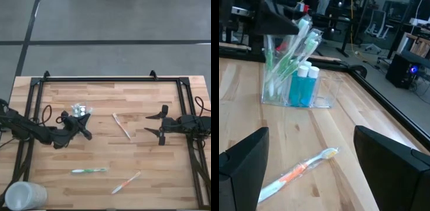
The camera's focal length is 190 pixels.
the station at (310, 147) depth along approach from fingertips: 0.199 meters.
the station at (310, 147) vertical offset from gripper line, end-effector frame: 0.138 meters down.
